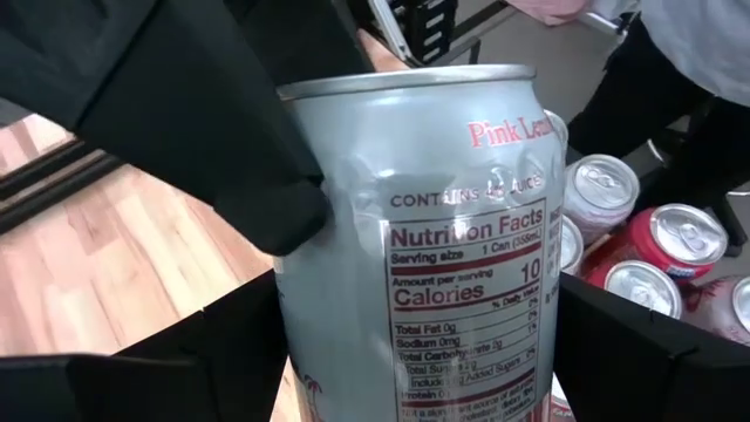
sideways move needed to align with the can at pixel (602, 186)? Measure in cm. Positive means left.
=> -19
Still short of the can at pixel (602, 186) after the jaws advance 10 cm straight ahead? Return a boolean.
=> true
